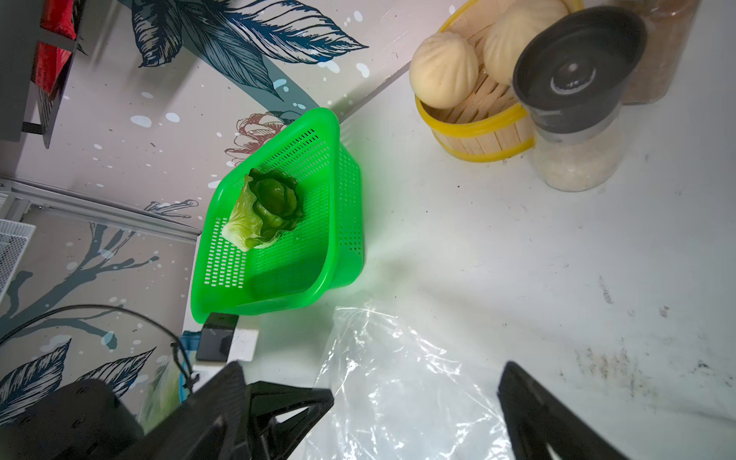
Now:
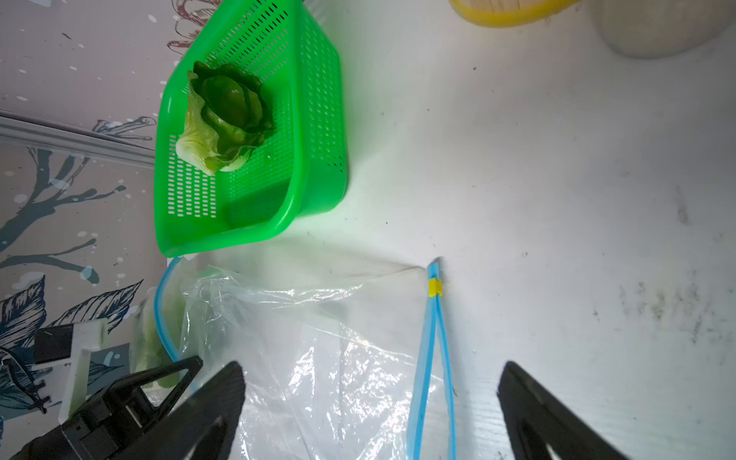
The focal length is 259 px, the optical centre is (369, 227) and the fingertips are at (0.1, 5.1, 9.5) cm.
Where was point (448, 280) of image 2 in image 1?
[449, 345]
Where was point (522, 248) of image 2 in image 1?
[502, 320]
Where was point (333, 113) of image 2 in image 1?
[355, 210]
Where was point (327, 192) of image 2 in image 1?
[349, 269]
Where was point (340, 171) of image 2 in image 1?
[359, 253]
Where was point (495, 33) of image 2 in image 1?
[471, 165]
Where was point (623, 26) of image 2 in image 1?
[548, 173]
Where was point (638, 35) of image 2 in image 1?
[557, 179]
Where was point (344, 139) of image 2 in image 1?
[362, 228]
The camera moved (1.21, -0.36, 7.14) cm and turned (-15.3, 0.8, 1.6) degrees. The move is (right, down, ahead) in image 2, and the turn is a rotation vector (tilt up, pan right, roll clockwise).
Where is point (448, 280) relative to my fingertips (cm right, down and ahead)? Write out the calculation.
In image 1: (449, 345)
Lens distortion: small, but non-square pixels can throw off triangulation
Estimated depth ≈ 22.7 cm
Right of the camera ≈ 7.0 cm
Down from the camera ≈ 4.3 cm
Offset = (right, down, depth) − fingertips = (7.0, 4.3, 22.7) − (0.1, 5.1, 9.5) = (6.9, -0.8, 13.2) cm
Between the fingers? no
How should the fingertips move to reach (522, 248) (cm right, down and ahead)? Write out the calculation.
In image 1: (502, 320)
Lens distortion: small
With the camera's turn undone = (502, 320) rotated by (15.3, -0.8, -1.6) degrees = (492, 243)
Disparity in x = 492 − 522 = -30 px
Pixels from centre = 492 − 369 = 123 px
Depth = (focal length × move right − pixels from centre × move ahead) / disparity = (259 × 1.21 − 123 × 7.14) / (-30) = (313.39 − 878.22) / (-30) = -564.83 / (-30) = 18.8 cm
Right of the camera ≈ 11.2 cm
Down from the camera ≈ 1.4 cm
Offset = (right, down, depth) − fingertips = (11.2, 1.4, 18.8) − (0.1, 5.1, 9.5) = (11.1, -3.7, 9.3) cm
Between the fingers? no
